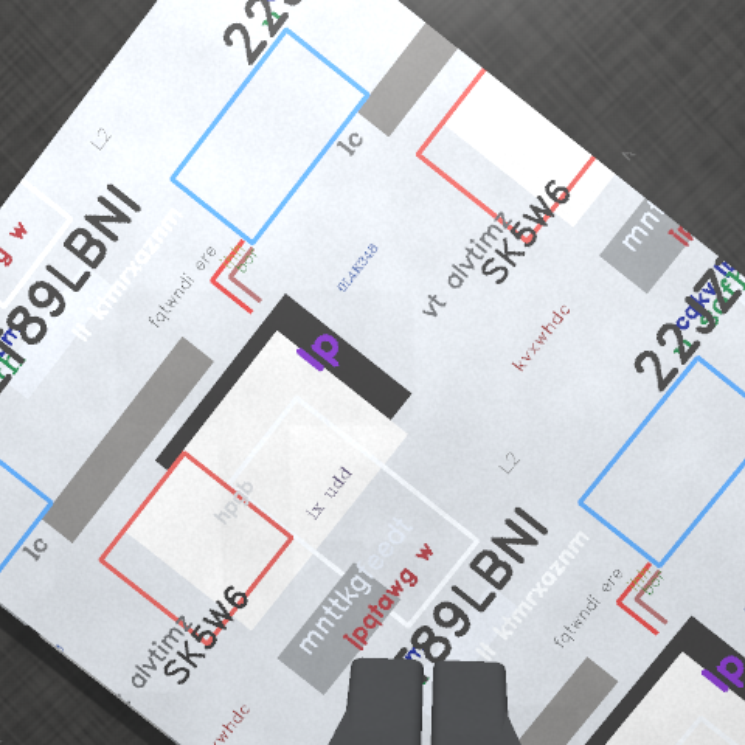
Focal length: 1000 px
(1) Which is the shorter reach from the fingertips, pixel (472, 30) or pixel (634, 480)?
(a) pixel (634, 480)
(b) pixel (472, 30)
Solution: (a) pixel (634, 480)
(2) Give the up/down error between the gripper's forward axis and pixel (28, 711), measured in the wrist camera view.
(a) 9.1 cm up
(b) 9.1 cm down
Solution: (b) 9.1 cm down
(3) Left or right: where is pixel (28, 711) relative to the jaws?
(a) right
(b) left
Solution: (b) left
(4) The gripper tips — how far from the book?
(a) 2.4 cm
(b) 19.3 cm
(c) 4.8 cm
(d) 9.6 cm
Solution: (d) 9.6 cm
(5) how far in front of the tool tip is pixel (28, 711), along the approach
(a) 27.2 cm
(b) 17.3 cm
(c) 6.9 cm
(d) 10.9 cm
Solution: (c) 6.9 cm
